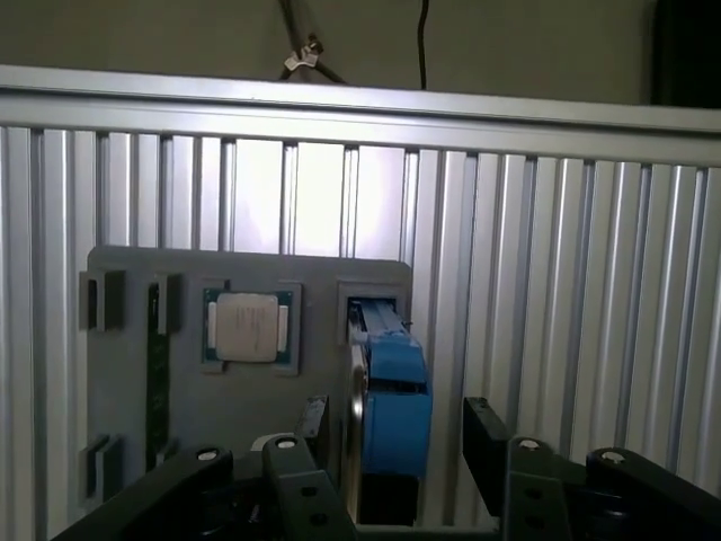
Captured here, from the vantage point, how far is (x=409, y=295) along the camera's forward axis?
0.939 feet

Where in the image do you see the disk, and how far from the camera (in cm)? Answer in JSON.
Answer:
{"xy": [393, 378], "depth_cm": 13.7}

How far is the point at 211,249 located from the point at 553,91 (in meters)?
1.010

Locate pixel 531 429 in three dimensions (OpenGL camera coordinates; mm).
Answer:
(117, -106, -304)

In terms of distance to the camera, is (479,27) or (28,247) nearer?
(28,247)

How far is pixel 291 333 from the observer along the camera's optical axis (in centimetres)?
27.2

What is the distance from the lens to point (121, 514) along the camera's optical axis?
0.260 ft

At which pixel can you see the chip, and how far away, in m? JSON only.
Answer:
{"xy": [249, 329], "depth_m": 0.267}

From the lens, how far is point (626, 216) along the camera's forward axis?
11.67 inches

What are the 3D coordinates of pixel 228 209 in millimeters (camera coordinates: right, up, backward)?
(-85, 43, -285)

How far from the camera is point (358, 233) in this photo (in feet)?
0.946

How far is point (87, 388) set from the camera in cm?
28.7

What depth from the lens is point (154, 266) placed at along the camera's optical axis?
0.897ft

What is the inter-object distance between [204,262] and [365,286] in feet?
0.330

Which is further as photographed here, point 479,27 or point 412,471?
point 479,27

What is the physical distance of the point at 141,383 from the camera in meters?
0.281

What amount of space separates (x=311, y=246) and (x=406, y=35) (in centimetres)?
88.2

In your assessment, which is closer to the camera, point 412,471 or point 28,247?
point 412,471

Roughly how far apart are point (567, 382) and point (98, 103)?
0.356 m
